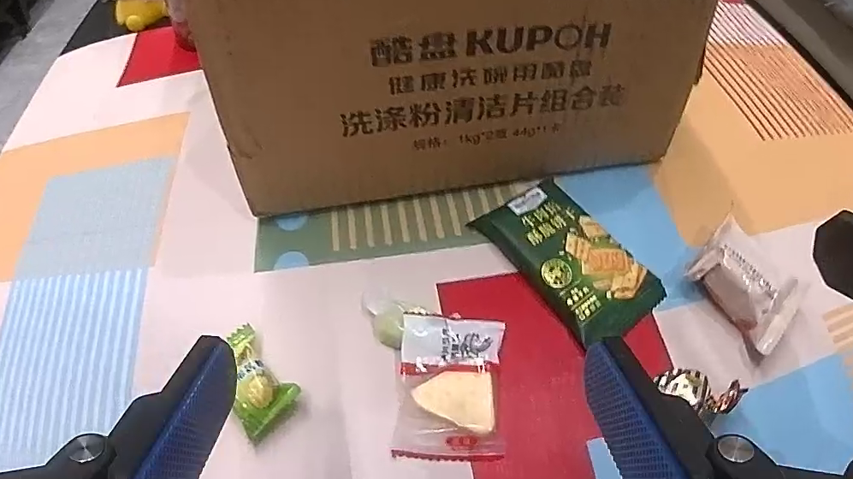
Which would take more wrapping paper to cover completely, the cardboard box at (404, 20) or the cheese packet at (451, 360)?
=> the cardboard box
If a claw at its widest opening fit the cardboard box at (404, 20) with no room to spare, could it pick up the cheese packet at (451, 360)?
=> yes
